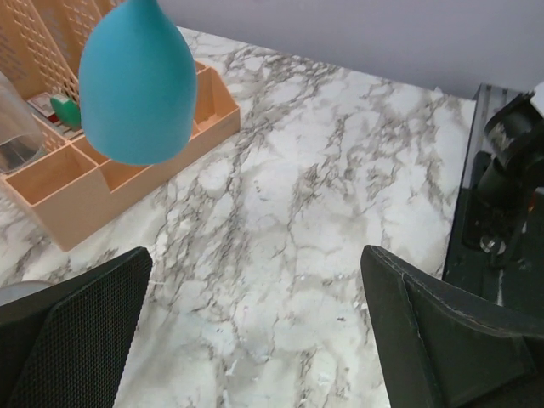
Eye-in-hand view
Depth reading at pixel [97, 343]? I'd estimate 0.103 m.
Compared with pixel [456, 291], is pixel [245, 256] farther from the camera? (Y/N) Y.
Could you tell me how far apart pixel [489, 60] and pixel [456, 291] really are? Somewhere around 0.745 m.
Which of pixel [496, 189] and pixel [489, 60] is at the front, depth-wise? Pixel [496, 189] is closest.
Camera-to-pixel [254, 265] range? Somewhere near 0.447 m.
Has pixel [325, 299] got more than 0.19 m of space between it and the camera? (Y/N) Y.
